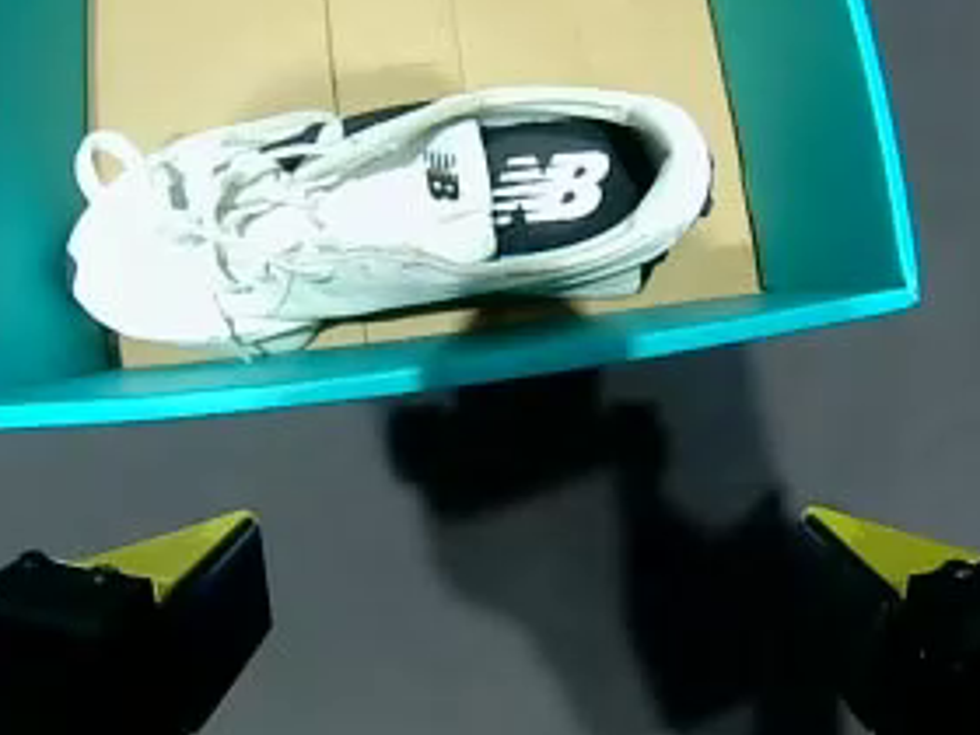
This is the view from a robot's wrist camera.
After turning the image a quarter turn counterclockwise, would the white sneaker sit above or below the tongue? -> below
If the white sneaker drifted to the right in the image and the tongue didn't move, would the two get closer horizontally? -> yes
